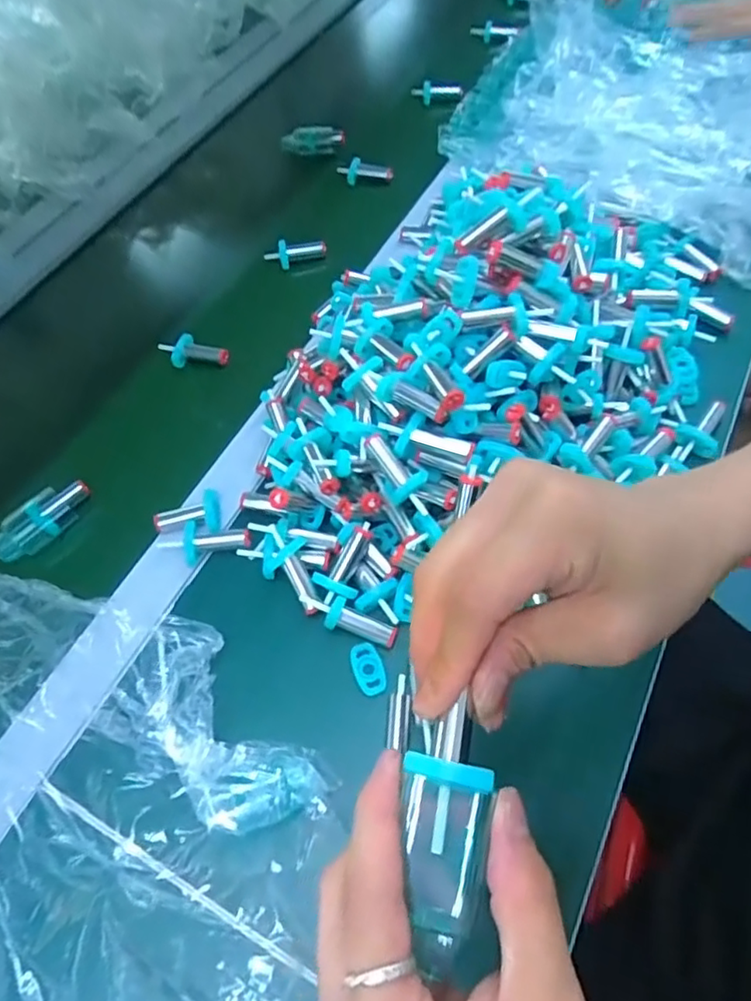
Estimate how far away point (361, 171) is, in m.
0.642
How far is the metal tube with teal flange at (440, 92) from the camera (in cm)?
72.2
